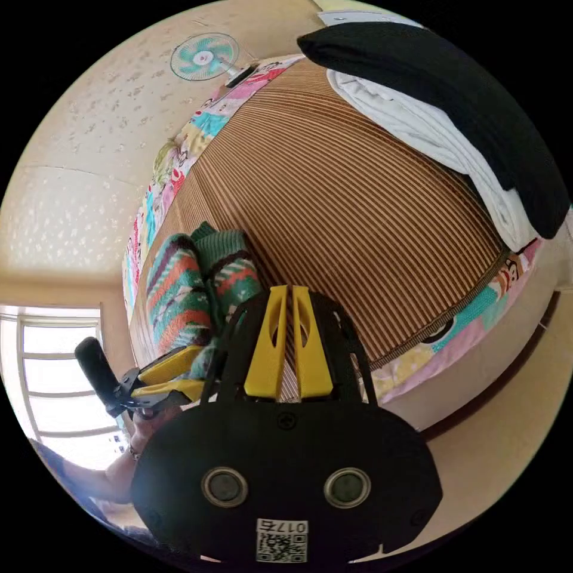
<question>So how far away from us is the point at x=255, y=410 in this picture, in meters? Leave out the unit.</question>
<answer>0.047</answer>
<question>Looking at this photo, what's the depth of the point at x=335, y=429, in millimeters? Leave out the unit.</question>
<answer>41</answer>
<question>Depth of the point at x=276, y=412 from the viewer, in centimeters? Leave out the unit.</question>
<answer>4.7</answer>
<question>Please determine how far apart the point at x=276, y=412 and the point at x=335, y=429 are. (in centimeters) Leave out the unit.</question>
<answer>2.0</answer>
